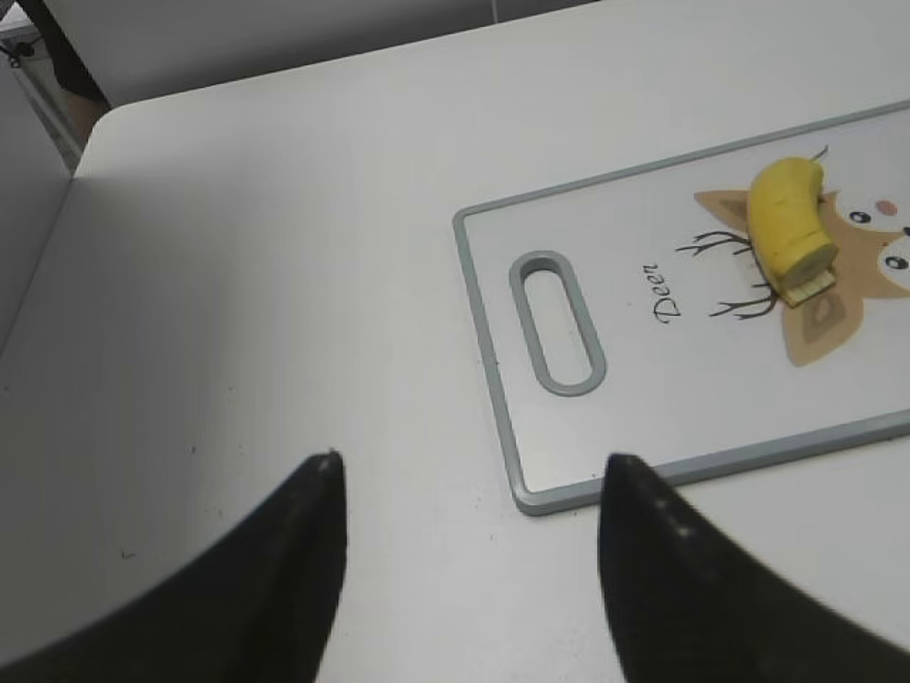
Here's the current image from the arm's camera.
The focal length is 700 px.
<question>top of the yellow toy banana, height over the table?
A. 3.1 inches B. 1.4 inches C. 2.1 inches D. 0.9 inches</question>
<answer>B</answer>
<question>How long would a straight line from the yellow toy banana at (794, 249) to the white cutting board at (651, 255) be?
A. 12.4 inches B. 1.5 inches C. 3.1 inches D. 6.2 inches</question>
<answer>C</answer>
